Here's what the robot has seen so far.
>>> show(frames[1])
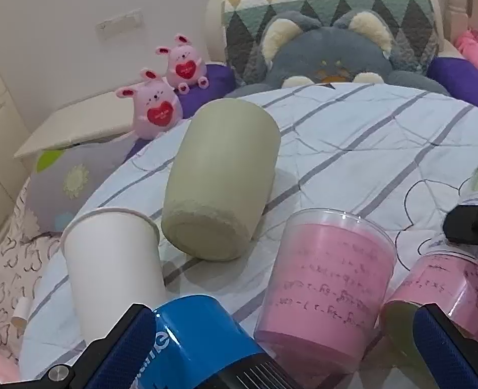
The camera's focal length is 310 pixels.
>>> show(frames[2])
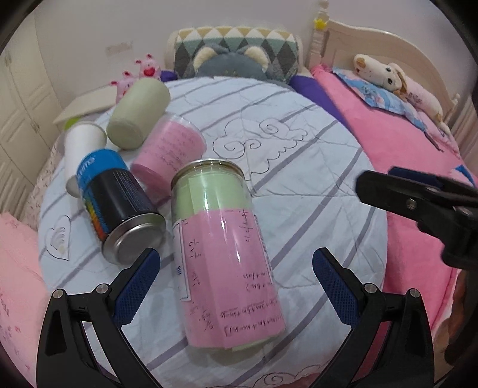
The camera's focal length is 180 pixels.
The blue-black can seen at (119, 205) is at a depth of 11.9cm.
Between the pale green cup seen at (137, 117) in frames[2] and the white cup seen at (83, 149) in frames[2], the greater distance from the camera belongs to the pale green cup.
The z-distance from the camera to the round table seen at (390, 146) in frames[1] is 26.1cm.
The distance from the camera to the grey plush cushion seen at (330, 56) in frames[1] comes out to 72.9cm.
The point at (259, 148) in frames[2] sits 23.4cm from the camera.
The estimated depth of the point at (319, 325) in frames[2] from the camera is 11.8cm.
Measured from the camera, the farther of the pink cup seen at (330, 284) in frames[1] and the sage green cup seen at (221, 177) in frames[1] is the sage green cup.
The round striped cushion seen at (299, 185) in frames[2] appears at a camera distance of 20.2cm.
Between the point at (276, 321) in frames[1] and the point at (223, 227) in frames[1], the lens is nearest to the point at (276, 321) in frames[1].
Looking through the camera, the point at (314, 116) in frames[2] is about 28.8cm away.
